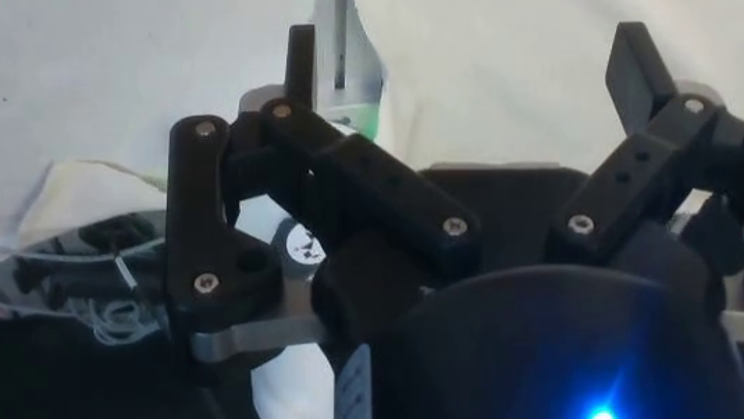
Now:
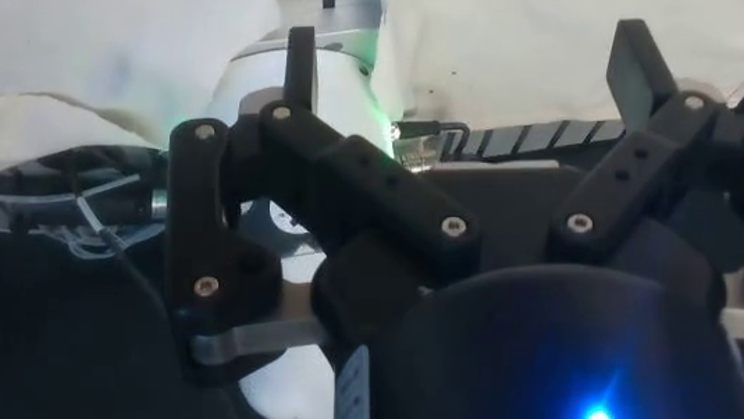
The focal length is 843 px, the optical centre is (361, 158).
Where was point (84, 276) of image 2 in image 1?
[105, 363]
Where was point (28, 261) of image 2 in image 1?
[55, 347]
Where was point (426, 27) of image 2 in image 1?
[419, 109]
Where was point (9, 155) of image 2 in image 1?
[59, 222]
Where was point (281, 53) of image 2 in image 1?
hidden
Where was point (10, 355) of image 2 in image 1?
out of view
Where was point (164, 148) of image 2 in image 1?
hidden
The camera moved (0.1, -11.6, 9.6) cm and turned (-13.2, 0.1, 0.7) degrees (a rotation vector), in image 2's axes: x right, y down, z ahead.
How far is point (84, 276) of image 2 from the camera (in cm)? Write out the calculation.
Same point in image 1: (105, 363)
Lens distortion: small
Corrected for the turn = (105, 363) rotated by (13.2, -0.1, -0.7) degrees = (112, 168)
Disparity in y = 168 - 276 = -108 px
Pixels from centre = 168 - 158 = 10 px
Depth = (focal length · move down - pixels from centre · move ahead) / disparity = (843 · (-11.6) - 10 · 9.6) / (-108) = (-9778.8 - 96) / (-108) = -9874.8 / (-108) = 91.4 cm
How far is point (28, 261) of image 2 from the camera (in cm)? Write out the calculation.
Same point in image 1: (55, 347)
Lens distortion: small
Corrected for the turn = (55, 347) rotated by (13.2, -0.1, -0.7) degrees = (62, 153)
Disparity in y = 153 - 261 = -108 px
Pixels from centre = 153 - 158 = -5 px
Depth = (focal length · move down - pixels from centre · move ahead) / disparity = (843 · (-11.6) - (-5) · 9.6) / (-108) = (-9778.8 - (-48)) / (-108) = -9730.8 / (-108) = 90.1 cm
